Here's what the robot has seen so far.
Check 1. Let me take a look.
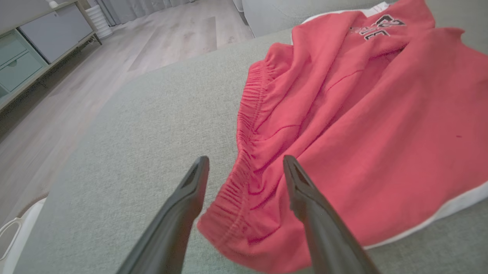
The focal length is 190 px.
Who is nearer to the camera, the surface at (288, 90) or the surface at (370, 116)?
surface at (370, 116)

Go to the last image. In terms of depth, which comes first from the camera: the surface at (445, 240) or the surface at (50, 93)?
surface at (445, 240)

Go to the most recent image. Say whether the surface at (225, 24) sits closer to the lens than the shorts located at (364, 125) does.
No.

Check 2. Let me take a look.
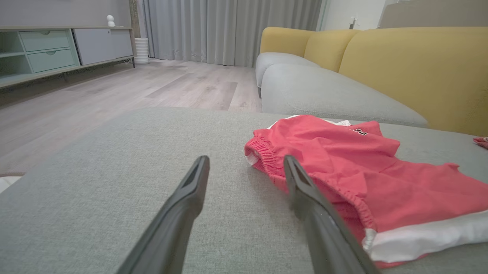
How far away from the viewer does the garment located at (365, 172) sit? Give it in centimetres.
19.4

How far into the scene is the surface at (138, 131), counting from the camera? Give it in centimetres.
33.9

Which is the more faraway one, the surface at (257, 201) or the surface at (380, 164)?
surface at (380, 164)

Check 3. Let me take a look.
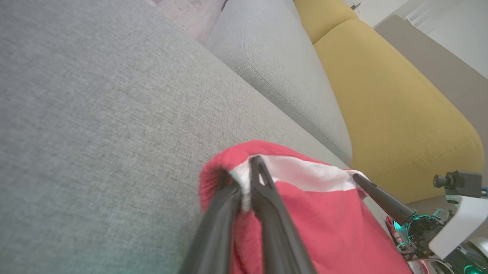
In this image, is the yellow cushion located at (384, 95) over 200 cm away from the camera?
No.

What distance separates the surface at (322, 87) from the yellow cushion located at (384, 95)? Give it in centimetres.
30.1

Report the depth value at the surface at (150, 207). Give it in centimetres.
10.1

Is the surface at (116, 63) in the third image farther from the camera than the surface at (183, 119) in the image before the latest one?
No.

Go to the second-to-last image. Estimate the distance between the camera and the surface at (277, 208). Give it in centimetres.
20.3

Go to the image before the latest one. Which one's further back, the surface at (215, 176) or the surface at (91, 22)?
surface at (91, 22)

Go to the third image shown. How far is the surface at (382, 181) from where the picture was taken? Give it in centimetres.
65.4

